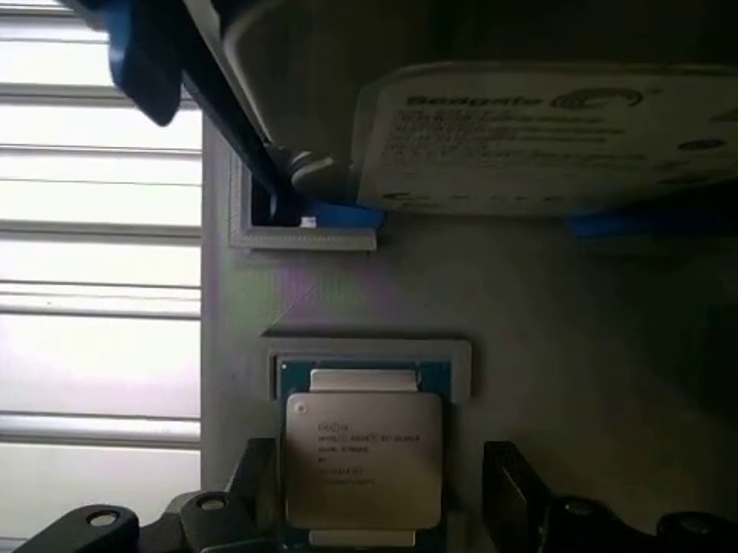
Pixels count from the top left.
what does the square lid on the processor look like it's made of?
it looks like it's made of metal.
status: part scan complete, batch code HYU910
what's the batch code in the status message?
the batch code is HYU910.
Estimate the camera's range to the spot at pixel <700, 376>. Use m. Tell me briefly.
It's roughly 0.177 metres from the lens.
depth check: the grey fixture near <576, 356> beyond the spot at pixel <297, 62>? Answer yes or no.
Yes.
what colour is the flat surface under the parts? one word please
grey
For this photo, is the silver hard drive near <576, 141> or the cpu near <362, 460> closer to the camera? Tell me briefly.
The silver hard drive is closer to the camera.
How much farther away does the spot at pixel <591, 267> sit than the spot at pixel <317, 235> (m)? Tell me briefly.
0.042 metres behind.
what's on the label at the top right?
a seagate logo and small printed text
